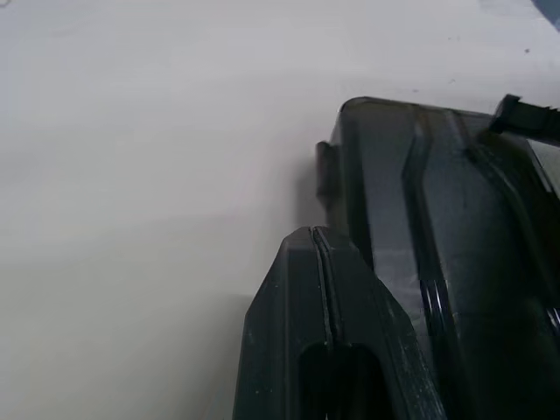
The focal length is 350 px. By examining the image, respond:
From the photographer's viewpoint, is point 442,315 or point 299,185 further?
point 299,185

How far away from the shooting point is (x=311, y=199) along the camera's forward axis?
136 mm

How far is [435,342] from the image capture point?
0.087m

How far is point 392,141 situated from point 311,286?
0.082 metres

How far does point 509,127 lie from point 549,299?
2.72 inches

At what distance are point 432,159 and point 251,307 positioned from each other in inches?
3.49

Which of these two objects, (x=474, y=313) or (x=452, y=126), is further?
(x=452, y=126)

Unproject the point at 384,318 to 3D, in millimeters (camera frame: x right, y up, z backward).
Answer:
(18, -18, -60)

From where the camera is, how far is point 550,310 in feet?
0.312

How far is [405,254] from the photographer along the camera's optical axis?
0.100 meters

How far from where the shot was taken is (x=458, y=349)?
0.280 ft

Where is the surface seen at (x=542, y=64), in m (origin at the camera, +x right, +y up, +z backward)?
(0.182, 0.104, -0.234)

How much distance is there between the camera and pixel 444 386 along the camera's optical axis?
0.081m

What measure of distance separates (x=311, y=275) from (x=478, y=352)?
52 mm

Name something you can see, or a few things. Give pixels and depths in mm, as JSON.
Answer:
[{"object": "lid", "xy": [455, 263], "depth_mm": 98}]

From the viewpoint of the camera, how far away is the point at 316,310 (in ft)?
0.199

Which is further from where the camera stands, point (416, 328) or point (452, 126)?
point (452, 126)

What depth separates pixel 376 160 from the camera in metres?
0.120
